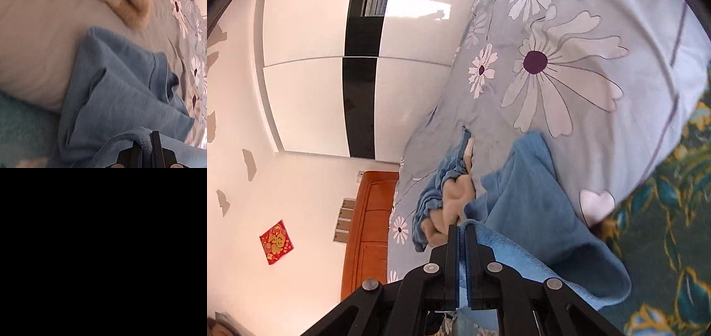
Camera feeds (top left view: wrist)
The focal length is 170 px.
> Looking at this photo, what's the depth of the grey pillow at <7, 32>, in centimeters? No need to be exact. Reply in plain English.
From where the picture was taken, the grey pillow at <7, 32> is about 11 cm away.
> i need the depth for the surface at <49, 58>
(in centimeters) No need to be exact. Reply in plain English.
Along the camera's viewing axis, the surface at <49, 58> is 15 cm out.
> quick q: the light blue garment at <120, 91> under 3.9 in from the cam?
No.
